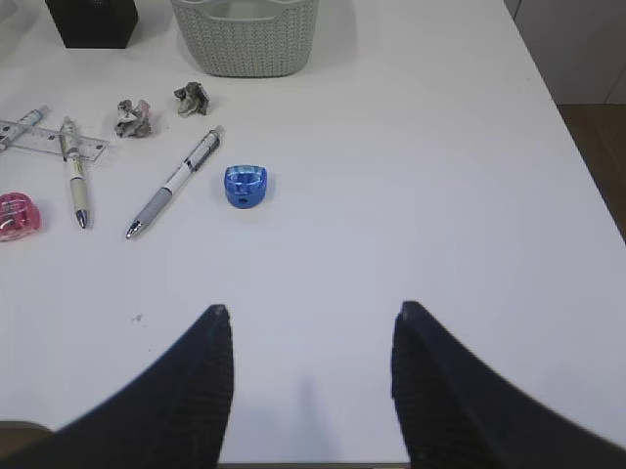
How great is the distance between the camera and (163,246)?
0.398m

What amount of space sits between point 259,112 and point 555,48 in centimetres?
122.8

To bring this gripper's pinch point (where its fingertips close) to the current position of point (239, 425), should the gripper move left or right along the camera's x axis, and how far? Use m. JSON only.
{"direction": "left", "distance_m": 0.048}

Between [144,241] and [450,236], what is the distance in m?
0.256

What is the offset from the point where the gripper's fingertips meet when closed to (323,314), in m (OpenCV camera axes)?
(0.008, 0.049, 0.240)

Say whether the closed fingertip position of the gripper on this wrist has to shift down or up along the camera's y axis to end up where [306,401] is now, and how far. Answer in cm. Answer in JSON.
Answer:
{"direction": "down", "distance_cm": 9.9}

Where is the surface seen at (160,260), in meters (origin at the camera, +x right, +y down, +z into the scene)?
(-0.124, 0.036, 0.390)

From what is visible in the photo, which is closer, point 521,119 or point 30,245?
point 30,245

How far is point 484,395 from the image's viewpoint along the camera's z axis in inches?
3.06

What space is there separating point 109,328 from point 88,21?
37.6cm

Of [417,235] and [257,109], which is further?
[257,109]

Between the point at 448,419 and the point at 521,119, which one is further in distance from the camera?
the point at 521,119

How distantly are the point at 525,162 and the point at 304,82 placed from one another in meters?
0.246

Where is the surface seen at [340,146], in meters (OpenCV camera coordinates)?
(0.026, -0.069, 0.473)

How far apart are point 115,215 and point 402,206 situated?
0.250 m

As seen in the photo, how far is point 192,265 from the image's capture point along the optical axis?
1.268 feet

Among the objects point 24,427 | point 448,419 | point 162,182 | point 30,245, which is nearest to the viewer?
point 448,419

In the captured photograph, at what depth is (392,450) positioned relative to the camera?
0.305m

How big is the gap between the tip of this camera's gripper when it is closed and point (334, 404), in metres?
0.224

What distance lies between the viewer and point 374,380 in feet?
1.085

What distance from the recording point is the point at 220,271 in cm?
38.4

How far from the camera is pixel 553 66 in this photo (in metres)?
1.450

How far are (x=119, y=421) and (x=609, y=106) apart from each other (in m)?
1.829

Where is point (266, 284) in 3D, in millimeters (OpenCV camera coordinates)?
(-38, 54, 376)

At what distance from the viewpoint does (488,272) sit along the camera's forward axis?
1.256 ft

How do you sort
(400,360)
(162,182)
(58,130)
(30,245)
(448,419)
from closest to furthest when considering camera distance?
(448,419) < (400,360) < (30,245) < (162,182) < (58,130)

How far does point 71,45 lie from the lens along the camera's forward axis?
573mm
